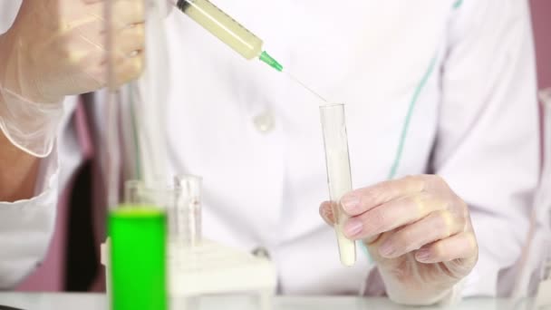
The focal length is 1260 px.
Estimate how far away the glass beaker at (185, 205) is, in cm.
71.9
